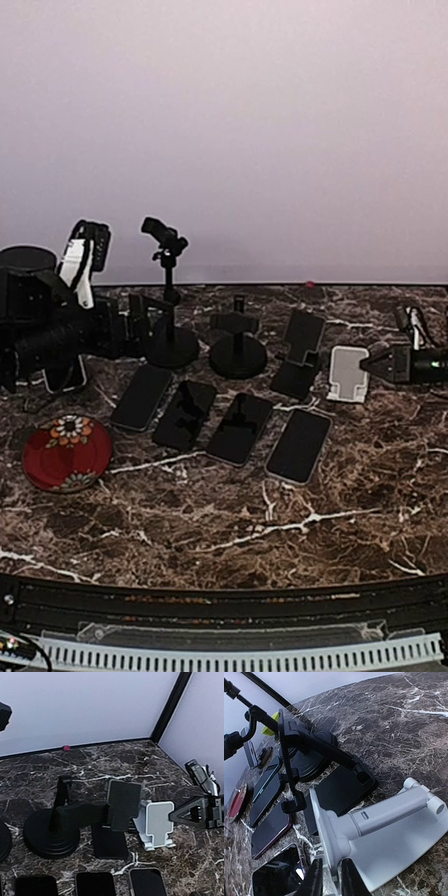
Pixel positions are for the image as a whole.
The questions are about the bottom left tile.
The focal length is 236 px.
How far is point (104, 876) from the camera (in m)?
0.403
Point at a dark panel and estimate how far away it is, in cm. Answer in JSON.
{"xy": [123, 801], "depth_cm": 42.7}
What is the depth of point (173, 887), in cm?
42.5
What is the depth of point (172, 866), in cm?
46.5
